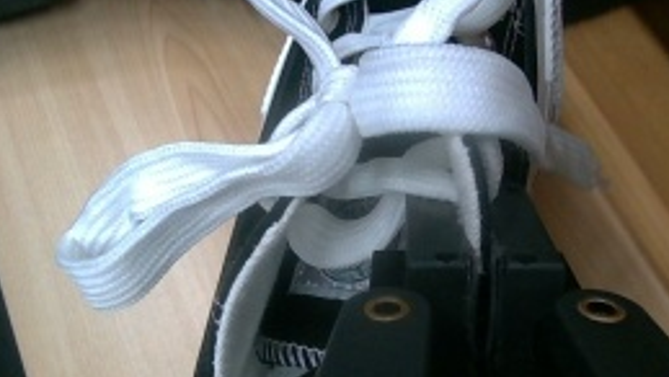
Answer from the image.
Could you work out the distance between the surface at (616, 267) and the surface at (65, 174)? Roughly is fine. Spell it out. Two hundred ninety-one millimetres
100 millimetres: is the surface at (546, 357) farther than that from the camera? Nope
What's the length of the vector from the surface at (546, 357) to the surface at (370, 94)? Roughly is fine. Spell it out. Forty-eight millimetres
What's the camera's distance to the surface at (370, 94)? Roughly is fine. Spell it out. Ninety-one millimetres
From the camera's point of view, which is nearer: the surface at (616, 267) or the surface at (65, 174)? The surface at (616, 267)
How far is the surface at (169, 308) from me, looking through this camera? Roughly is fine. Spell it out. Two hundred eighty-seven millimetres
